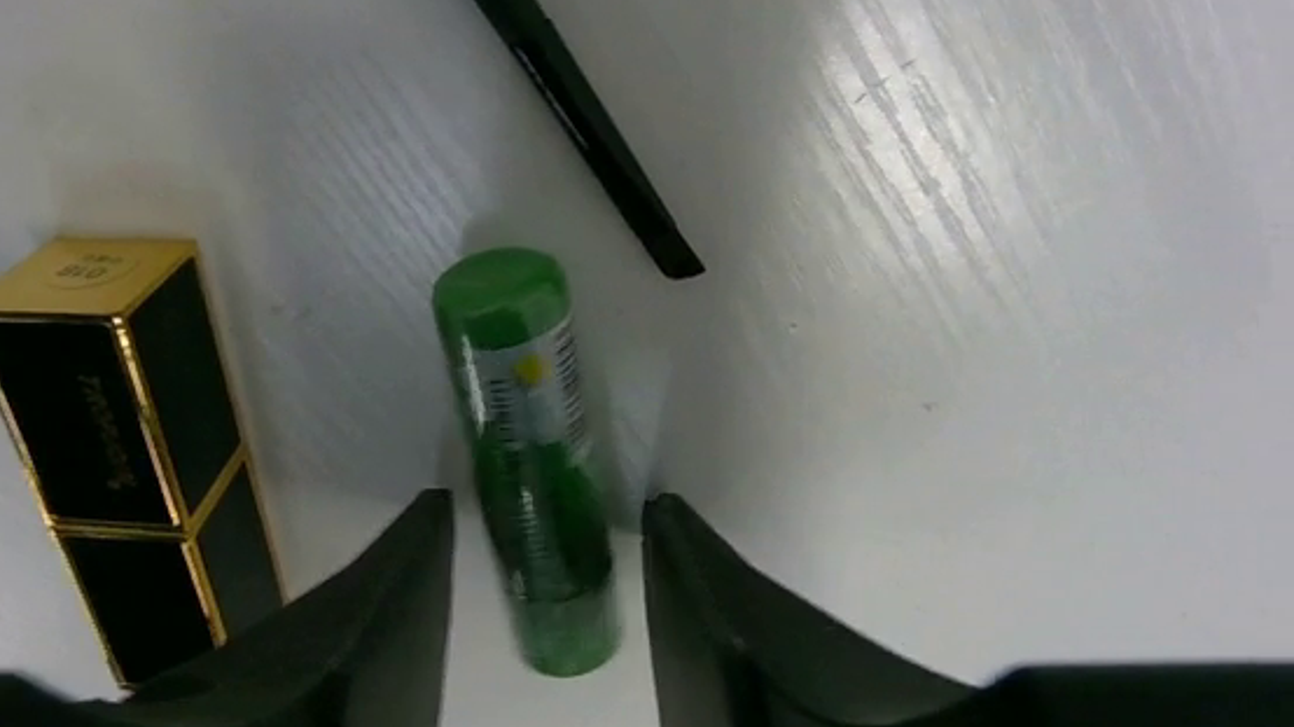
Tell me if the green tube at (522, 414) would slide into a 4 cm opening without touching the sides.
Yes.
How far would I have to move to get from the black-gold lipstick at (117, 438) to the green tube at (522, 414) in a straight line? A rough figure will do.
6 cm.
